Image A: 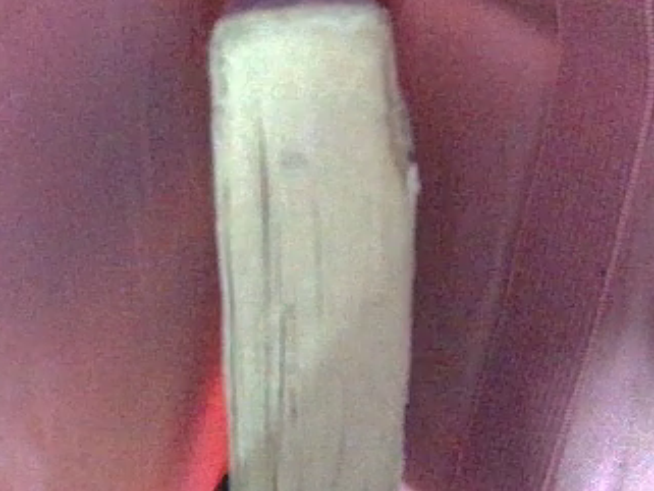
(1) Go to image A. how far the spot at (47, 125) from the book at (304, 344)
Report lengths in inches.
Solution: 2.6 inches
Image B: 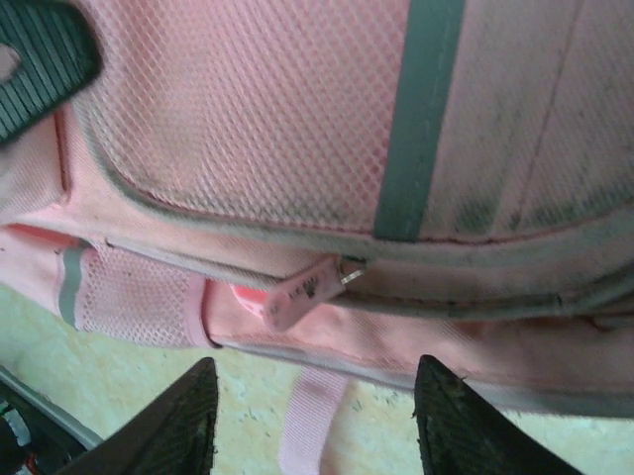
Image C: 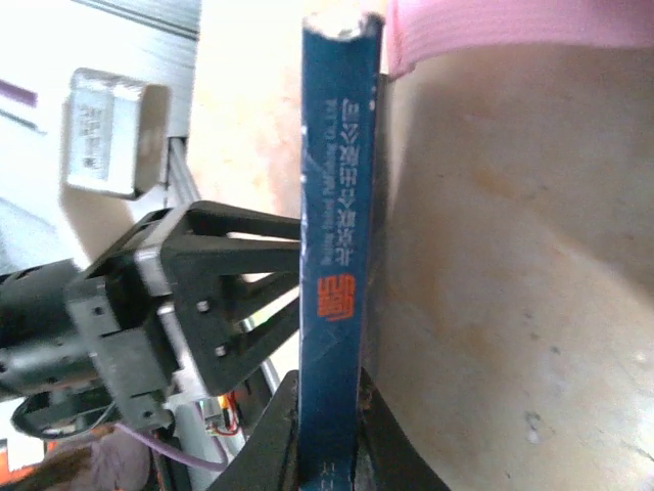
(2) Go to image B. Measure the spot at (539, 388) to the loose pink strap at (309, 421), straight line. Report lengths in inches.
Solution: 4.4 inches
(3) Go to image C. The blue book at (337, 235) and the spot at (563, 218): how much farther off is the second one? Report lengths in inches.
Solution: 2.1 inches
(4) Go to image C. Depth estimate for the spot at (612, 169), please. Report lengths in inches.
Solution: 3.9 inches
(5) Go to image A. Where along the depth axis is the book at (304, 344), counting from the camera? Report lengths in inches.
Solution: 2.3 inches
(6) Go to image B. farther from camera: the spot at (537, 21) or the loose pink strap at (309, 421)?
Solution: the loose pink strap at (309, 421)
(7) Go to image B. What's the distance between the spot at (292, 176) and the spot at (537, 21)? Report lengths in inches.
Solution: 2.3 inches
